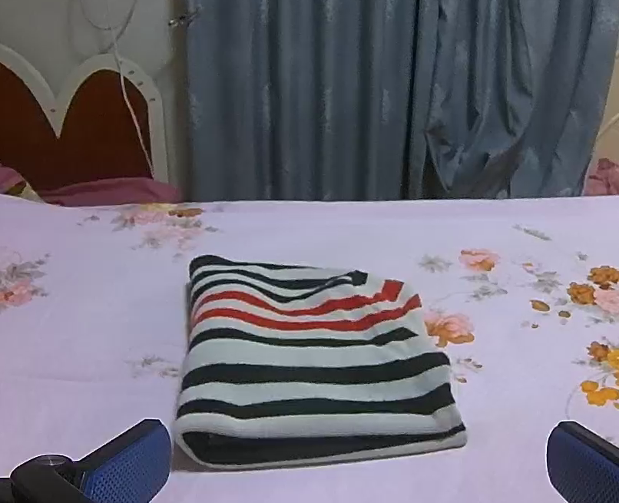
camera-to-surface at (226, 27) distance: 5.7 feet
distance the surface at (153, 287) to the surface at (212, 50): 4.6 feet
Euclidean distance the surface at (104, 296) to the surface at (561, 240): 1.7 feet
